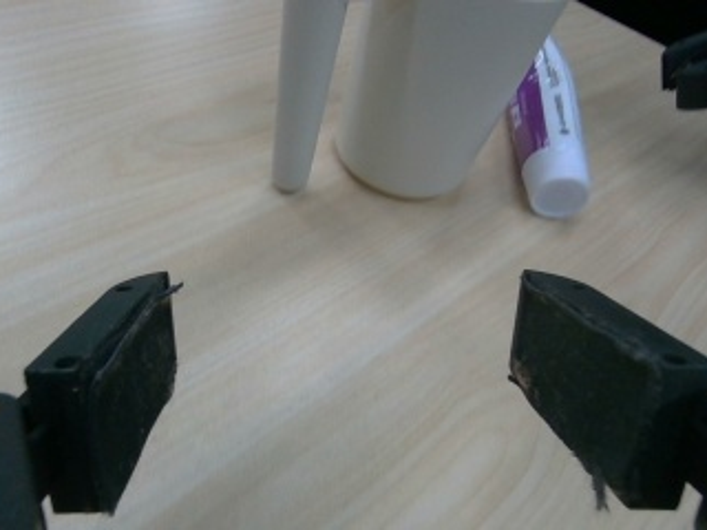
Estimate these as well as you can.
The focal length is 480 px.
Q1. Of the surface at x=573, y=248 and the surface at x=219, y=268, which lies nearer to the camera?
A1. The surface at x=219, y=268, I think.

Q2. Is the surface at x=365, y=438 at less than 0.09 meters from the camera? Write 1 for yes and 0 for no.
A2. 0

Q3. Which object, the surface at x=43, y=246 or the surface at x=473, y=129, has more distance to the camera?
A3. I'd go with the surface at x=473, y=129.

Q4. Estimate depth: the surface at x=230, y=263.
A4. 0.191 meters, roughly.

